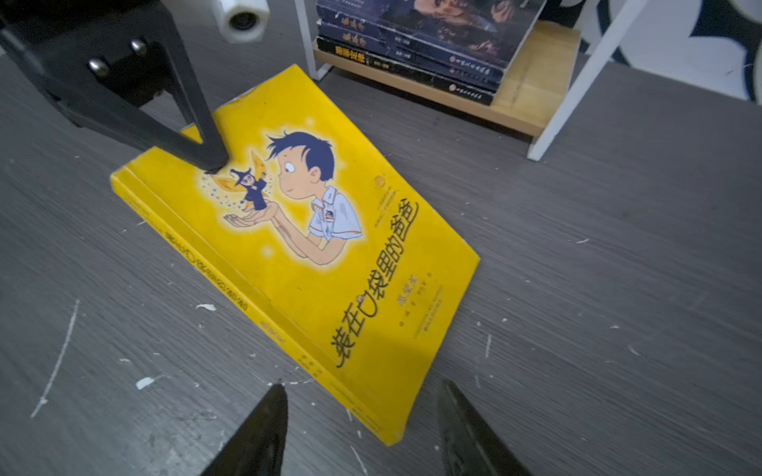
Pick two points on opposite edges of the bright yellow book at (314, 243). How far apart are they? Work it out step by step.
Actual span ~ 14.6 cm
Endpoints: (247, 316), (389, 164)
Span in pixels = sqrt((389 - 247)**2 + (316 - 164)**2) = 208 px
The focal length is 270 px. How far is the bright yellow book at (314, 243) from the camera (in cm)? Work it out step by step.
Depth = focal length * actual span / span in pixels = 270 * 14.6 / 208 = 19.0 cm
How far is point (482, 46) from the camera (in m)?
0.25
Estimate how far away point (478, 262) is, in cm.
22.7
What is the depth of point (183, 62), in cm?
15.2
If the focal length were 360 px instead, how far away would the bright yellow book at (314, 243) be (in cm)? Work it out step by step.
Depth = focal length * actual span / span in pixels = 360 * 14.6 / 208 = 25.3 cm
